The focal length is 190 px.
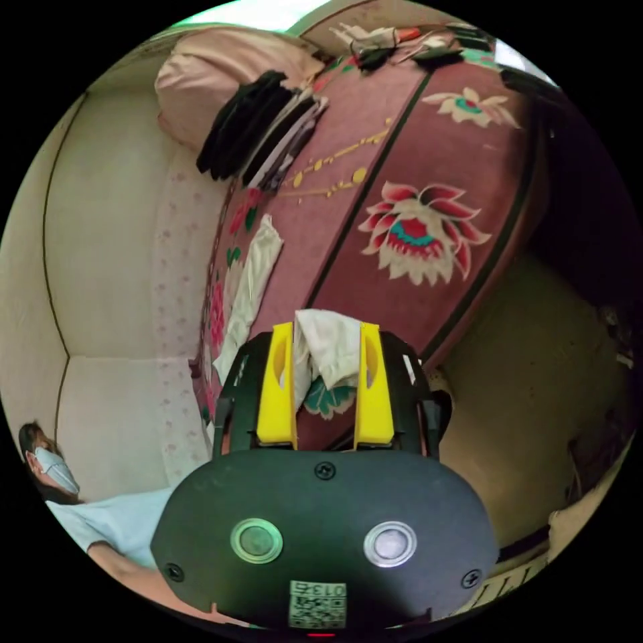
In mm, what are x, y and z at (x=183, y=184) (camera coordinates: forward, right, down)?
(1243, -1385, -1410)

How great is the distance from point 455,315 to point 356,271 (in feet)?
0.68

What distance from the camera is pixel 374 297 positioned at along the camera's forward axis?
0.34 meters

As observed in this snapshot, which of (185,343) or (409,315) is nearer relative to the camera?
(409,315)

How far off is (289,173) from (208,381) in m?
2.11

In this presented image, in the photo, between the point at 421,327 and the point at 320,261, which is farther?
the point at 320,261

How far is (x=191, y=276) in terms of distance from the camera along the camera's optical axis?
6.195ft

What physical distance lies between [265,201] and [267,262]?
0.39 meters

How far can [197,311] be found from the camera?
2.19 m

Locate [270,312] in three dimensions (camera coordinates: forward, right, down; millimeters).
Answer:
(634, -180, -49)

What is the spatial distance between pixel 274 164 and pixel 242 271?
55.8 centimetres

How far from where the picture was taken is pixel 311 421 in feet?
1.57

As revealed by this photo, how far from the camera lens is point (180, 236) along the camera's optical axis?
5.092 feet

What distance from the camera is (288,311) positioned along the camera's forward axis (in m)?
0.55

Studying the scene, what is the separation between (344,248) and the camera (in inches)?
15.32

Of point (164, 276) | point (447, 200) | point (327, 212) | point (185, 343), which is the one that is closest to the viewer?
point (447, 200)

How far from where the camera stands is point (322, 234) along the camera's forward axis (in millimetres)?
439

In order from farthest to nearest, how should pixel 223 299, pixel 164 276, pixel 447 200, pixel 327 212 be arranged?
pixel 164 276, pixel 223 299, pixel 327 212, pixel 447 200

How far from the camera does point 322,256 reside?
439 millimetres

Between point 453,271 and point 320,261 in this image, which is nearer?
point 453,271

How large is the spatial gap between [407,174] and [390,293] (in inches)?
9.29

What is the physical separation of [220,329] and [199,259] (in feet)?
3.78

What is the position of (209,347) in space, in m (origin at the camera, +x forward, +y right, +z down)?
(1.689, -1.134, 0.212)
